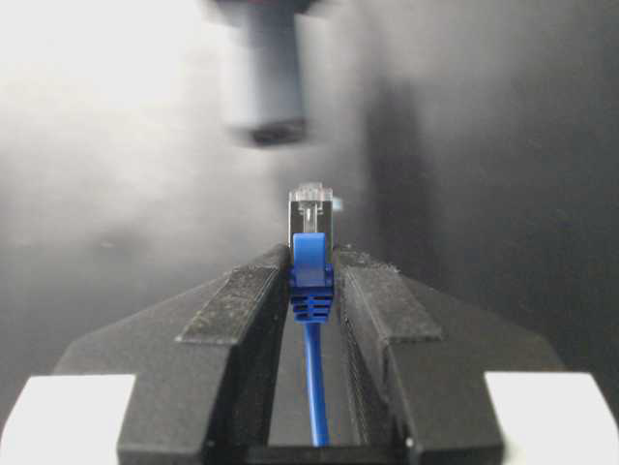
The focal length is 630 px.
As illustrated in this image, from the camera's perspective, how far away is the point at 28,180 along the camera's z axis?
28.8cm

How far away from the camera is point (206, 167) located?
0.278 meters

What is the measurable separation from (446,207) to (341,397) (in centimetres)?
8.8

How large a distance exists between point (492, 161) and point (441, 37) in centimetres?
6.3

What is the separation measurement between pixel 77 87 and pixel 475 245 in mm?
196

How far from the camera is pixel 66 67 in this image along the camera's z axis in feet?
0.987

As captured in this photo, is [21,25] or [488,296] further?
[21,25]

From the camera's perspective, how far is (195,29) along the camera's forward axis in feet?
0.973

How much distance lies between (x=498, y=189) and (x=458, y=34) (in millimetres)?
74

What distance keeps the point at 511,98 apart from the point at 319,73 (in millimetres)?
84

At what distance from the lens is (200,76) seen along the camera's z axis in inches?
11.40

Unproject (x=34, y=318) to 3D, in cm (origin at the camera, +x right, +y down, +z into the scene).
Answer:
(-11.6, 3.3, 27.0)

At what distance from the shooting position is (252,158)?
0.276 m

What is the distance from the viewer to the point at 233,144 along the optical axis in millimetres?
278

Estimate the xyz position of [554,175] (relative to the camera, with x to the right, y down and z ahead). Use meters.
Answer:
(0.101, -0.027, 0.256)

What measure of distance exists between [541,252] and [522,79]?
2.99 inches

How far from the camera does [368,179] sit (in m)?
0.266

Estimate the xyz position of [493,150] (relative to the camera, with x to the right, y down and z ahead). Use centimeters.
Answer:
(7.9, -3.8, 26.3)

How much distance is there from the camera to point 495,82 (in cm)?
27.0
